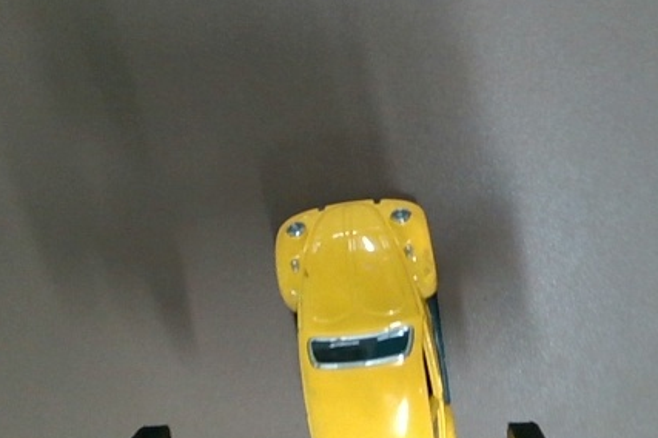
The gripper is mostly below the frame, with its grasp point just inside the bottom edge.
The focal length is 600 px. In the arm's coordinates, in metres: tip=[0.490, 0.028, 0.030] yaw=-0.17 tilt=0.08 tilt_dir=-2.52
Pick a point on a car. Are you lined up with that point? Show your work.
Car: at (355, 261)
Going straight down, the gripper lands at: (342, 434)
Offset right in the picture ≈ 0.005 m
Offset up in the picture ≈ 0.050 m
Picture right, in the arm's axes = (cos(yaw), sin(yaw)) = (cos(-0.17), sin(-0.17)) = (0.986, -0.169)
Picture up, in the arm's axes = (-sin(yaw), cos(yaw)) = (0.169, 0.986)
Move = offset right × picture right + offset up × picture up = 0.005 × (0.986, -0.169) + 0.050 × (0.169, 0.986) = (0.013, 0.048) m
New position = tip + move = (0.490, 0.028) + (0.013, 0.048) = (0.503, 0.076) m
Distance to move = √(0.013² + 0.048²) = 0.050 m
Lined up (within 0.02 m)? 0.050 ≥ 0.02, so no
